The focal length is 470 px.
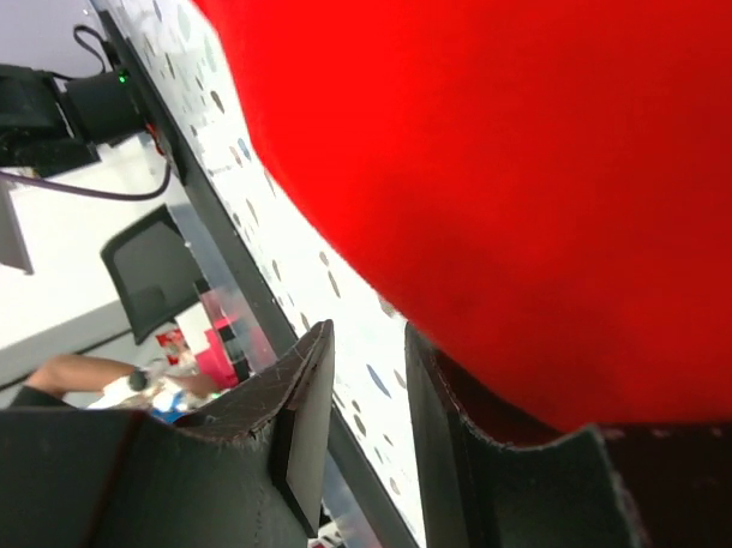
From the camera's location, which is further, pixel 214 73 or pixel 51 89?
pixel 51 89

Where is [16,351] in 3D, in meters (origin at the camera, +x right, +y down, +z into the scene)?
(-2.301, 0.513, 3.107)

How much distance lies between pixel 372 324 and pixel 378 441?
111 mm

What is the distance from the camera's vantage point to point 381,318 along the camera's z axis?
175 millimetres

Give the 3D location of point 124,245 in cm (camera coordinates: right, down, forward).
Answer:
(-86.0, -10.3, 168.6)

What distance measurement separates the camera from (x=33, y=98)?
1.366 ft

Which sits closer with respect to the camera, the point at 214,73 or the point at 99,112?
the point at 214,73

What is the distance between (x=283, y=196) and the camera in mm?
218

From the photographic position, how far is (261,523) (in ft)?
0.201

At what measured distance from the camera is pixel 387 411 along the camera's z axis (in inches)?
8.86

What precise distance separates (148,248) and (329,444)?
1496 millimetres

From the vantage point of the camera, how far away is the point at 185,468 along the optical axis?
4.0 centimetres

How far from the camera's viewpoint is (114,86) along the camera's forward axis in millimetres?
452

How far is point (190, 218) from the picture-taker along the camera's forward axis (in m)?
0.618

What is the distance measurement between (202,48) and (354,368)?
177 mm

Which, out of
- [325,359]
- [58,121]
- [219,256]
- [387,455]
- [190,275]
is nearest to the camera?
[325,359]

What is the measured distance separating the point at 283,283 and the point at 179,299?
1.466 m
